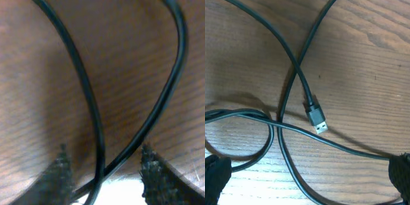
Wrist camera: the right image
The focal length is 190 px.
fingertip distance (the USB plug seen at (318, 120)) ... 97 mm
